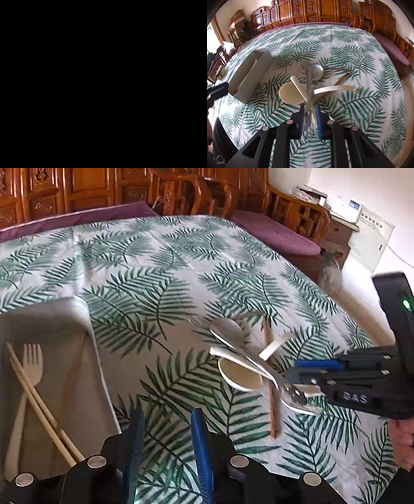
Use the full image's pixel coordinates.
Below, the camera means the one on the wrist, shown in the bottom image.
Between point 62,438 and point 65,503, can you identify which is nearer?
point 65,503

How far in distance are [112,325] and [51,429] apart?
163 millimetres

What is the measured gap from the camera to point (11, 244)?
433 millimetres

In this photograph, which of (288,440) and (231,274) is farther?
(231,274)

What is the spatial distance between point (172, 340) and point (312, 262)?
1.17 meters

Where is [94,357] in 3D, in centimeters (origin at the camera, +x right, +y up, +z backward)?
(-12.7, -2.3, -25.3)

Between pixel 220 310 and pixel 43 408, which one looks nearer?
pixel 43 408

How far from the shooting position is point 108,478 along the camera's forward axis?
65 millimetres

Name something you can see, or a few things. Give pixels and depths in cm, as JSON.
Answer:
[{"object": "cream fork", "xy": [28, 372], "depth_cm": 20.5}, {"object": "leaf-print cloth", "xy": [169, 278], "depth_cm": 40.8}, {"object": "brown chopstick", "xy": [274, 414], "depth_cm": 25.5}, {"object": "grey bin", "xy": [39, 321], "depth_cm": 23.3}]

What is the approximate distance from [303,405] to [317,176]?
6.983 ft

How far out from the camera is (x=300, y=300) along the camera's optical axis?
0.46 metres

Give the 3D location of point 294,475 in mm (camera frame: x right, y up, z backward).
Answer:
(95, -137, -205)

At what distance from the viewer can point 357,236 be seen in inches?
57.13

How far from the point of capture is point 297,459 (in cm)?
21.9

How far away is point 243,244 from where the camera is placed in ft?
2.01

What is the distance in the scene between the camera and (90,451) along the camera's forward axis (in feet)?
0.59

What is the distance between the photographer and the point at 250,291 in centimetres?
43.4

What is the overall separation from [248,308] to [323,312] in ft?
0.59
